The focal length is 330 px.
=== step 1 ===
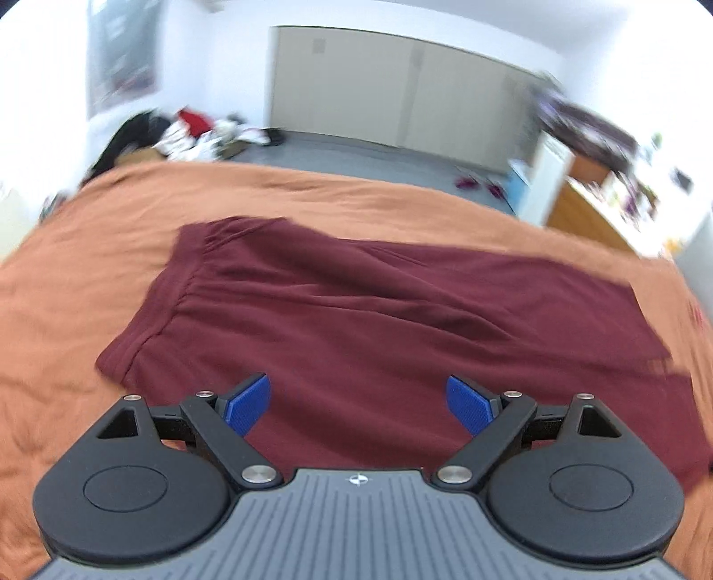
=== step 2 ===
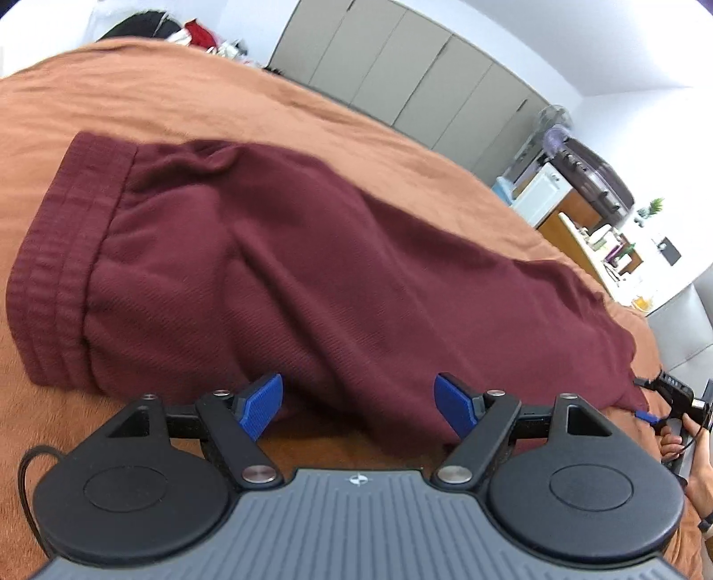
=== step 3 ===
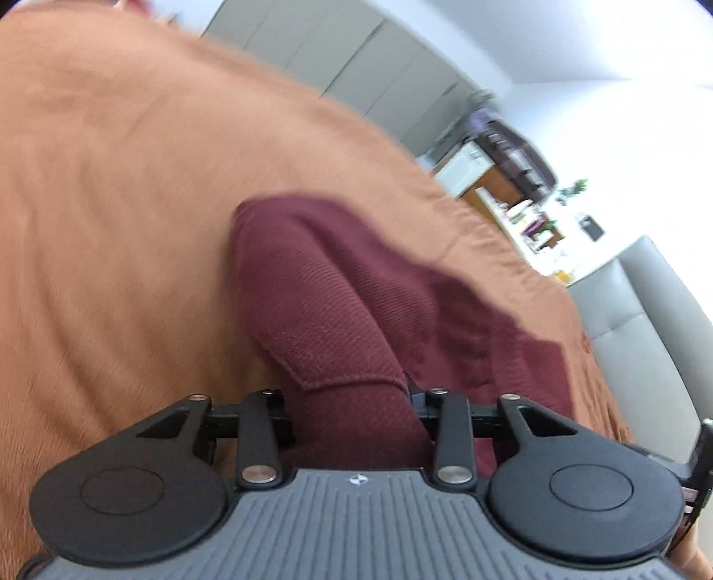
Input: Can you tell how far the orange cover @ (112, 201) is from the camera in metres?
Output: roughly 0.18 metres
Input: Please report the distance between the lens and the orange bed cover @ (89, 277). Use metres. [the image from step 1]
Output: roughly 0.42 metres
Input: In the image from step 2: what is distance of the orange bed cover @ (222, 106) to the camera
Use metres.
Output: roughly 0.43 metres
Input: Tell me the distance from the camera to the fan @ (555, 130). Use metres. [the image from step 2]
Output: roughly 1.96 metres
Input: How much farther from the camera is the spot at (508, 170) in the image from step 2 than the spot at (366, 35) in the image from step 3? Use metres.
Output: 0.50 metres
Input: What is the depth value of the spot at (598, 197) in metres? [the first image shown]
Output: roughly 1.24 metres
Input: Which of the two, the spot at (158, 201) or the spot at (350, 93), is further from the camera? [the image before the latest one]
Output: the spot at (350, 93)
